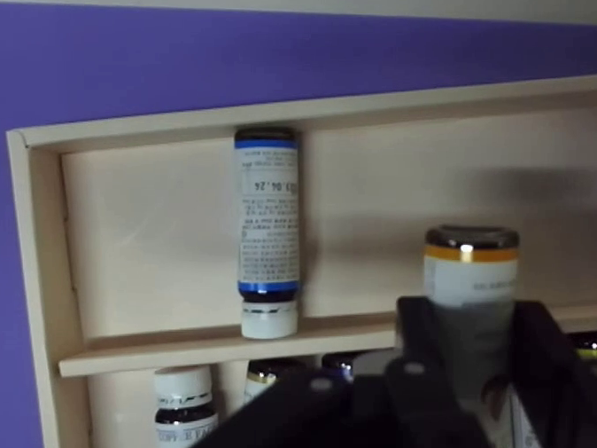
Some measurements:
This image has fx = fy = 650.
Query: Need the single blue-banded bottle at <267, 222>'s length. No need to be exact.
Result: 78 mm end to end.
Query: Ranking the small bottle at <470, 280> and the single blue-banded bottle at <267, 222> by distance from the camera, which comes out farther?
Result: The single blue-banded bottle is further away.
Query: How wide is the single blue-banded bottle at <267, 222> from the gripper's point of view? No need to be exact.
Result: About 22 mm, judging by the image.
